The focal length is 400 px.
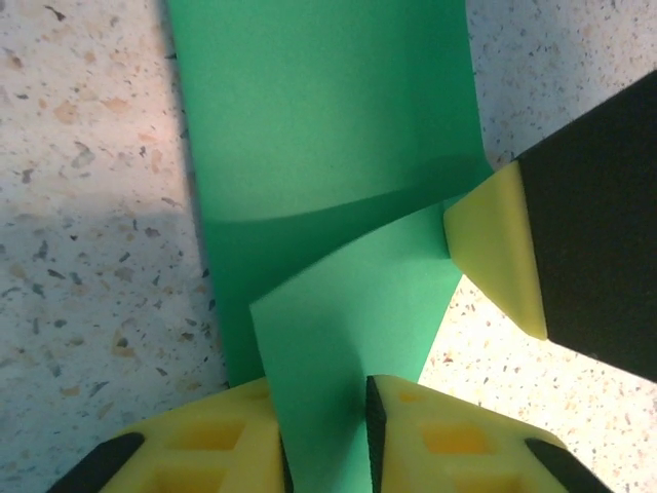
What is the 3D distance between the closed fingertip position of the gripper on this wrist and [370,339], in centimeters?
1.5

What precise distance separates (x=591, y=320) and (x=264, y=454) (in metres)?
0.060

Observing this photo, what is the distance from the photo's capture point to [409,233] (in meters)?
0.103

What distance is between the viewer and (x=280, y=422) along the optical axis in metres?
0.075

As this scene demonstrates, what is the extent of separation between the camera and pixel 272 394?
0.072 m

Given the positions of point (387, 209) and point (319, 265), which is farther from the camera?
point (387, 209)

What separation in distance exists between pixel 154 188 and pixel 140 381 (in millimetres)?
41

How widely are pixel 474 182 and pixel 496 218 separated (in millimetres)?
53

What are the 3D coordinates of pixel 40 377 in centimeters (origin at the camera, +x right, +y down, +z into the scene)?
(-5.5, 2.5, 7.5)

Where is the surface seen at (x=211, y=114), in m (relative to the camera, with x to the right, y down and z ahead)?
(-0.026, -0.030, 0.090)

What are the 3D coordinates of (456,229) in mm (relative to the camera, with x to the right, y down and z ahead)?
(33, -4, 103)

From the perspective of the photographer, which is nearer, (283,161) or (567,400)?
(283,161)

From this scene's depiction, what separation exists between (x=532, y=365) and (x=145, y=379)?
130 mm

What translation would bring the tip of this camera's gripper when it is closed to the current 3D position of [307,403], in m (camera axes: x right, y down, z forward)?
(-0.005, -0.003, -0.014)

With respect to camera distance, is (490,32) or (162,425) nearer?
(162,425)

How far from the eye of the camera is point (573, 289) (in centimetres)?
7.1

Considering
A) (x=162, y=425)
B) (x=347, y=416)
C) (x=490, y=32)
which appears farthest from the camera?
(x=490, y=32)

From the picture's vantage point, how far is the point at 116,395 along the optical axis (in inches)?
3.21

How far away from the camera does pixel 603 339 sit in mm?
69

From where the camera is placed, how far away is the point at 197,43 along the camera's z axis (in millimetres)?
89

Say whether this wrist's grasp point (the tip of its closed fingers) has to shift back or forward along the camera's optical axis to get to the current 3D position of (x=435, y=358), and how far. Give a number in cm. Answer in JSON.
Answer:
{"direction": "forward", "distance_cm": 3.0}

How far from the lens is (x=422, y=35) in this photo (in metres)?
0.120

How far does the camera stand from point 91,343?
7.9 cm

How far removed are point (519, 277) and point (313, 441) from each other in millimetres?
52

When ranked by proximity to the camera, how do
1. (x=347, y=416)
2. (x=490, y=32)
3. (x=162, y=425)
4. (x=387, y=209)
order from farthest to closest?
(x=490, y=32) → (x=387, y=209) → (x=347, y=416) → (x=162, y=425)

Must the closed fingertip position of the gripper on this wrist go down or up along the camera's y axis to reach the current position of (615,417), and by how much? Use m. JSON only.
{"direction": "down", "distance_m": 0.041}

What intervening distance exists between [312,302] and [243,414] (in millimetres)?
25
